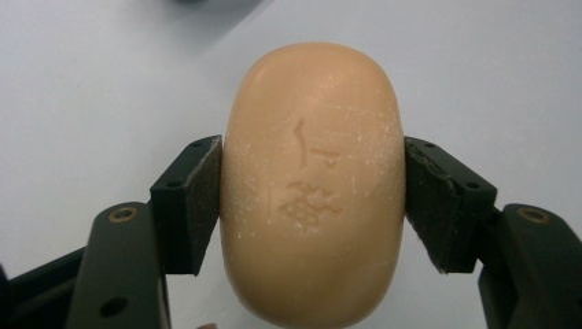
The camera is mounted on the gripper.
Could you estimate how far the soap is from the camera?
3 inches.
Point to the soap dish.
Not visible.
